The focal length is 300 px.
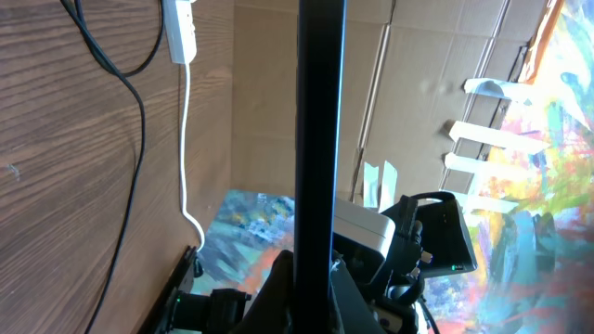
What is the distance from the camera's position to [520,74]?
3.004ft

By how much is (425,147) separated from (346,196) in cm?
32.0

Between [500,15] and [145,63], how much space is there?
95.0 cm

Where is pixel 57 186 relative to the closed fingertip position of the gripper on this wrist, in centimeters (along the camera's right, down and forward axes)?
(-23.2, -1.5, 19.3)

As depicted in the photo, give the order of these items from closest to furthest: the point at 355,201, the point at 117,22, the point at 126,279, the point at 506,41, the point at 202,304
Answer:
the point at 117,22, the point at 126,279, the point at 202,304, the point at 506,41, the point at 355,201

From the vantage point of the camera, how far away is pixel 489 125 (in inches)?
38.78

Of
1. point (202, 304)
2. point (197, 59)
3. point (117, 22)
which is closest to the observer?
point (117, 22)

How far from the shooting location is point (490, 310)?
1.33m

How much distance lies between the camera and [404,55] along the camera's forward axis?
0.90 metres

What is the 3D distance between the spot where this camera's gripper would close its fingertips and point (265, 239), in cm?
114.3

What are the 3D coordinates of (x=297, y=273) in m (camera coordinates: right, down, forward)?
(0.000, 0.025, 0.072)

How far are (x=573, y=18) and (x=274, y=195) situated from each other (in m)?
1.05

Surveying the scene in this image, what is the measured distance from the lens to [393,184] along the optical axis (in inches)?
42.71

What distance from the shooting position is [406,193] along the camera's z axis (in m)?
1.10

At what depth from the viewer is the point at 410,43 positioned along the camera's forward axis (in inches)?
35.04

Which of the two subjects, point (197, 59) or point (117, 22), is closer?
point (117, 22)

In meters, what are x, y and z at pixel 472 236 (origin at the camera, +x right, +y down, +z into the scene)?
(0.679, 0.266, 1.162)

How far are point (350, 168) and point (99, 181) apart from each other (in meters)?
0.82

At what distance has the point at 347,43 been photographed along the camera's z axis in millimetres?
893

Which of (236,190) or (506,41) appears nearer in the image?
(506,41)

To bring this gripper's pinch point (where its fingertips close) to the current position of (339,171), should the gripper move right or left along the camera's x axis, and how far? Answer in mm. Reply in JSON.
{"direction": "right", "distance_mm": 147}

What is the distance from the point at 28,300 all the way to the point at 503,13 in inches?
45.66

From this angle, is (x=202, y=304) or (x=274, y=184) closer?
(x=202, y=304)

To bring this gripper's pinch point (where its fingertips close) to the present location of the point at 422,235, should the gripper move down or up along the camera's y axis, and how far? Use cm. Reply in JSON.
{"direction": "down", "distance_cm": 2.1}

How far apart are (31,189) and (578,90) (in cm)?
131.7

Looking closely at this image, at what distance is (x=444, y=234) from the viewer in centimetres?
23.6

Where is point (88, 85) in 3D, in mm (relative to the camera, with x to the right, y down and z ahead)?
(-220, -86, 315)
